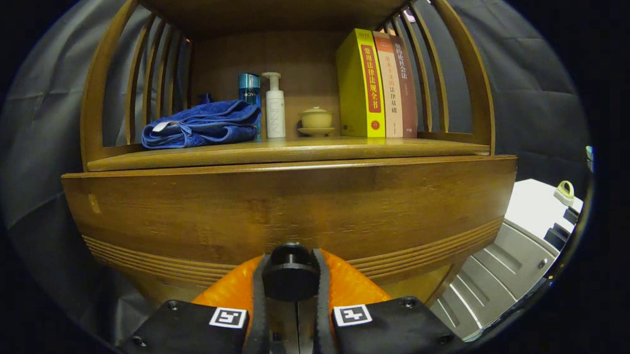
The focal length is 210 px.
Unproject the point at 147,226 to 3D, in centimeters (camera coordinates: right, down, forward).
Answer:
(-15.5, 5.5, 14.1)

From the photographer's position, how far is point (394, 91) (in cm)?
37.0

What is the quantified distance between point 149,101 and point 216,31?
0.34 meters

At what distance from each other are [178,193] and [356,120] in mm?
388

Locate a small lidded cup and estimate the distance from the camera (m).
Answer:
(316, 121), 0.464 m

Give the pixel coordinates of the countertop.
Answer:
(287, 152)

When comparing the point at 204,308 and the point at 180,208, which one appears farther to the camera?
the point at 180,208

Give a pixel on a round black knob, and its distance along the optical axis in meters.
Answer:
[290, 275], 0.113 meters

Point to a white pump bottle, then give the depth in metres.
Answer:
(274,107), 0.473 metres

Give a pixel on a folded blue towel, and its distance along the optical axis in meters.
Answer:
(202, 124), 0.256 meters

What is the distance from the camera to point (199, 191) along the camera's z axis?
14.1 centimetres

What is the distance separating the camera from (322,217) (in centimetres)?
16.1

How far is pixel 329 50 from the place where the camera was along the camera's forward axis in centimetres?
49.7

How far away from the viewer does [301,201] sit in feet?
0.51

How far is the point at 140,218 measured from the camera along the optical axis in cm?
13.8

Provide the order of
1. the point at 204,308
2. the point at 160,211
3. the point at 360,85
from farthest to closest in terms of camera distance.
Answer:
the point at 360,85, the point at 160,211, the point at 204,308

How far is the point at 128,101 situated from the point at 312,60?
48.2 cm

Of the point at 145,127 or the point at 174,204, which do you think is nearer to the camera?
the point at 174,204

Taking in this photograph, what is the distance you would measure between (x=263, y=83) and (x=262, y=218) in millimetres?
467

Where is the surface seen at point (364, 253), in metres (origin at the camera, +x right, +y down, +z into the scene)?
(0.047, 0.081, 0.175)

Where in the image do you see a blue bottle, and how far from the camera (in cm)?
(249, 88), 43.2 cm

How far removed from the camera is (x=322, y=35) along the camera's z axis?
483mm

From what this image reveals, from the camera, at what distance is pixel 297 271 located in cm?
11.4
